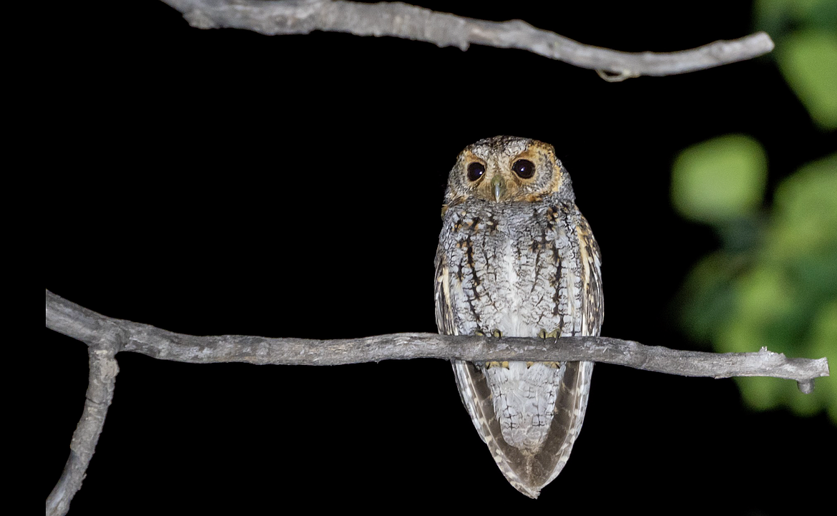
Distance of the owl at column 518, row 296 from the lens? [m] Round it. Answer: Around 0.46 metres.
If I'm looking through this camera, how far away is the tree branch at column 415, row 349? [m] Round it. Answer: Around 0.38 metres.
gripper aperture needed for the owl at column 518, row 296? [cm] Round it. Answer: Around 8 centimetres.
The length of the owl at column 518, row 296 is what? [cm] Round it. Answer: Around 17 centimetres.
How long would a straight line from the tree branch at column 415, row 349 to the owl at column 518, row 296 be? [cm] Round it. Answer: Around 10 centimetres.
